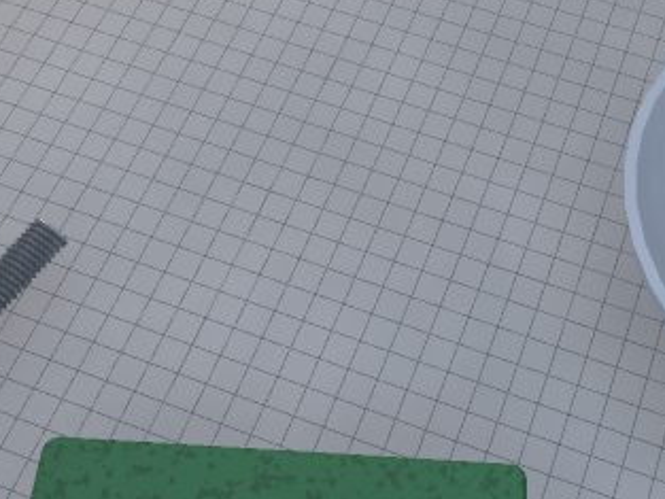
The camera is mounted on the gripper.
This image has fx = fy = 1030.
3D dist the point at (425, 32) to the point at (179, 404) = 14.5 centimeters
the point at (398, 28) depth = 34.3 centimeters
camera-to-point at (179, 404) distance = 29.4 centimeters
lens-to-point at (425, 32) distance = 34.1 centimeters
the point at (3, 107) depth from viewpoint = 34.1 centimeters
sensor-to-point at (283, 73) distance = 33.9 centimeters
